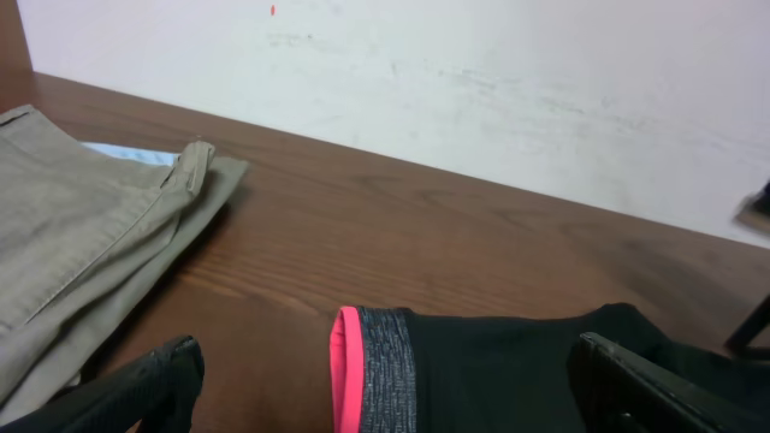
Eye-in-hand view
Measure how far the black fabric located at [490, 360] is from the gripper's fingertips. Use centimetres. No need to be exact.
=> 25 cm
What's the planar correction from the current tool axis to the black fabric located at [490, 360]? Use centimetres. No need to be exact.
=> right 8 cm and down 17 cm
